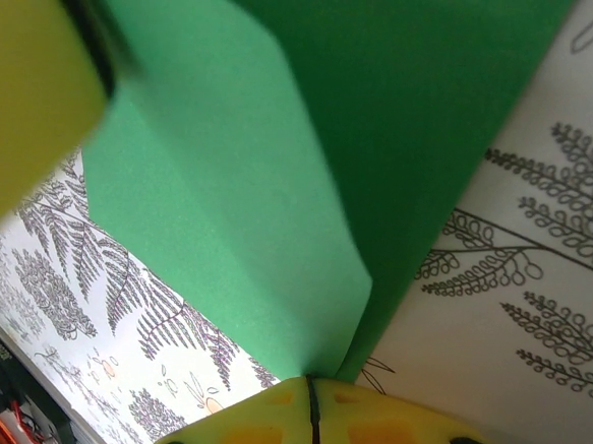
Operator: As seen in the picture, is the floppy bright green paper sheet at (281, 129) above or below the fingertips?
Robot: above
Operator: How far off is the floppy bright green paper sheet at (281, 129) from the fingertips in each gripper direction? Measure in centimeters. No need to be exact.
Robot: left by 1, up by 6, back by 0
